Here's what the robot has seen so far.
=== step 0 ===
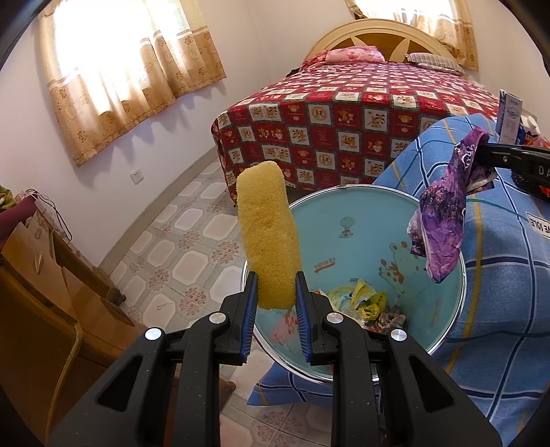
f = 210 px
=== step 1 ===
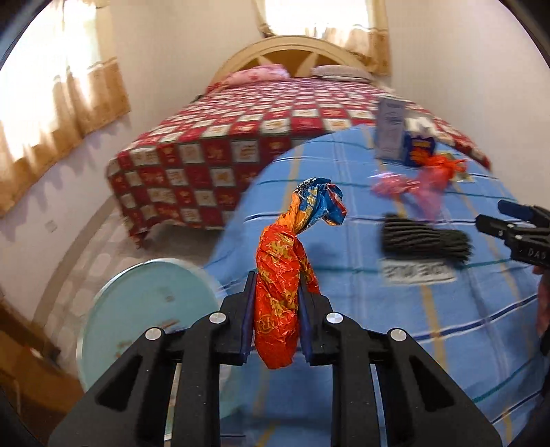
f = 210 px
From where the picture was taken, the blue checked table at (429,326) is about 13.7 centimetres away.
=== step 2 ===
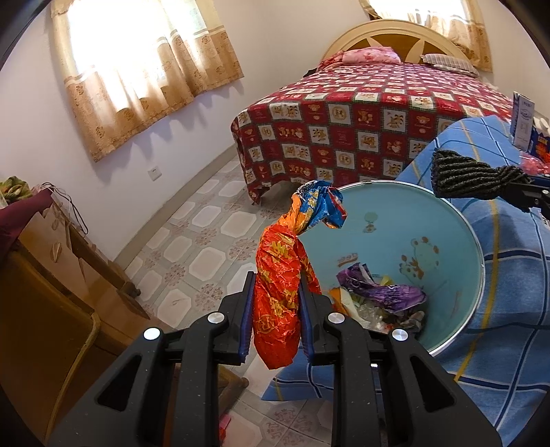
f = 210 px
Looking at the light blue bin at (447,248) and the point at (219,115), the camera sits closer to the light blue bin at (447,248).
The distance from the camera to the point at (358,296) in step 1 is 17.0 centimetres.
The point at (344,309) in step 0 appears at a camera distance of 30.6 centimetres.
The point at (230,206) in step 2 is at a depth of 137.1 centimetres.
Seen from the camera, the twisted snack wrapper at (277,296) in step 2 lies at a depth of 9.7 centimetres.
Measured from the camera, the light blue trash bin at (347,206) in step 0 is 26.7 centimetres away.
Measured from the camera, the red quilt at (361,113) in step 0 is 58.3 centimetres away.
